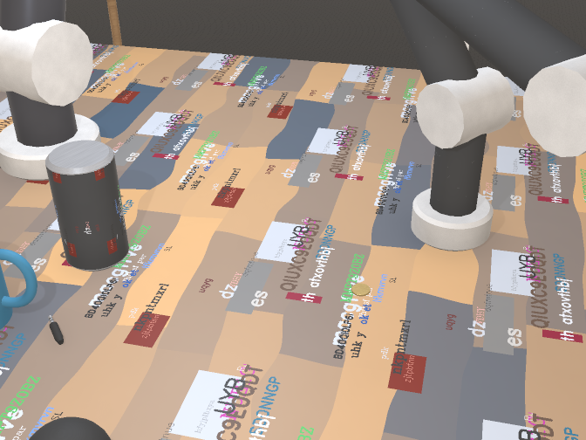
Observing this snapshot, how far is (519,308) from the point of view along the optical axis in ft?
2.386

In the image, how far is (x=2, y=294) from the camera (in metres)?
0.705

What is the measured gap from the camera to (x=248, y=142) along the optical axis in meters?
1.022

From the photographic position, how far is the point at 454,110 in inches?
28.39

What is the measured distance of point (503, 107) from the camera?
2.438 ft

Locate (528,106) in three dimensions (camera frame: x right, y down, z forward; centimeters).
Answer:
(17.0, -8.2, 55.1)

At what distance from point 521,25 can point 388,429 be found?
0.332 metres

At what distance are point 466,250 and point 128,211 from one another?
1.263ft

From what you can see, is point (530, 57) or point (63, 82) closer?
point (530, 57)

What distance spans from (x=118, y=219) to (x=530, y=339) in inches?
16.39

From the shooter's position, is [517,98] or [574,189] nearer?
[574,189]

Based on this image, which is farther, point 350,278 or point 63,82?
point 63,82

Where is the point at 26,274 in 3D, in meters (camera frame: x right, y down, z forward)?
(-0.240, 0.049, 0.682)

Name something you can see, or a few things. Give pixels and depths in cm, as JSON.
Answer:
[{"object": "coin", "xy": [360, 290], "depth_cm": 75.0}, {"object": "plug", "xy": [56, 331], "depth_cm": 69.6}, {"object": "can", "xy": [88, 204], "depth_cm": 73.8}]

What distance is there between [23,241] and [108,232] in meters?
0.130

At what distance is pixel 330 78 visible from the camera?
3.950 ft

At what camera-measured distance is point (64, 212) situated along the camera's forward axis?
2.447ft

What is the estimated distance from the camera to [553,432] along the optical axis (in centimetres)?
60.1
